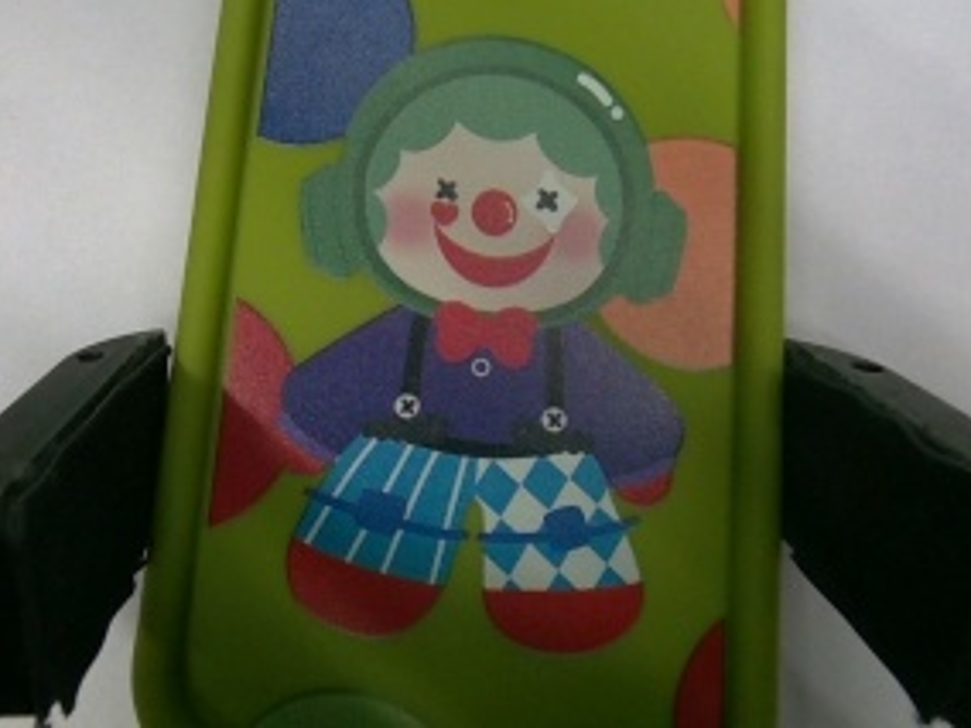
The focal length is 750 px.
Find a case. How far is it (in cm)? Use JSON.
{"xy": [487, 333], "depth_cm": 8.1}
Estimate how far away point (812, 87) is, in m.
0.107
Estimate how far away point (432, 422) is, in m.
0.080
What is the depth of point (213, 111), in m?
0.086
